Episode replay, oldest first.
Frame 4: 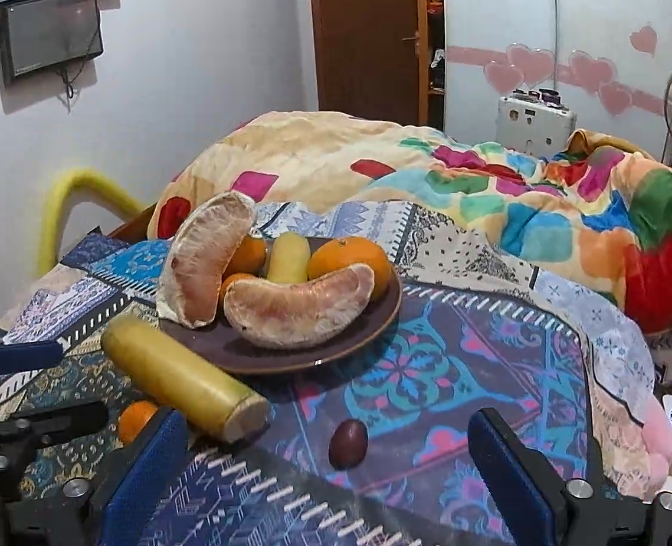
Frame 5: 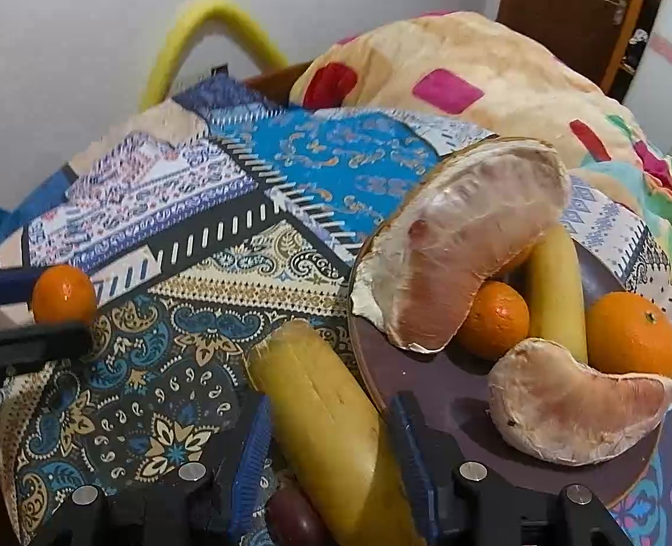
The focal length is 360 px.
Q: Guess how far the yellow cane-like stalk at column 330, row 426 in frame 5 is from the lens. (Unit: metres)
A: Around 0.108 m.
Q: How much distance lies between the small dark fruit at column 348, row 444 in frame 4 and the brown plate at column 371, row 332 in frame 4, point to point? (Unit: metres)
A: It's about 0.082 m.
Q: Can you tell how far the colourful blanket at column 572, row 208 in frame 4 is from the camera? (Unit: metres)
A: It's 0.566 m away.
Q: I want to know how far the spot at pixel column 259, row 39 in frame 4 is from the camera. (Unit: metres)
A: About 1.983 m from the camera.
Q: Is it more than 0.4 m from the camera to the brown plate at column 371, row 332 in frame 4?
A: No.
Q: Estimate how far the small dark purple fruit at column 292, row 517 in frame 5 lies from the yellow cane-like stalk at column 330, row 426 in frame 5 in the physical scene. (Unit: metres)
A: roughly 0.037 m
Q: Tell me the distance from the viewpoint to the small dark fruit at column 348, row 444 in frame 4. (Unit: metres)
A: Depth: 0.176 m.
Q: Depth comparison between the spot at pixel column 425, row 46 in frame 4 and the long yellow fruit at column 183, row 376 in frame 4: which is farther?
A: The spot at pixel column 425, row 46 in frame 4, I'd say.
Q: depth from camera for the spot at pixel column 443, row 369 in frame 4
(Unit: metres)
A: I'd say 0.232 m.
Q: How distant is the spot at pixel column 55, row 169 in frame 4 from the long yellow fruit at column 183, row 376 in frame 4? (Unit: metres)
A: About 1.305 m.
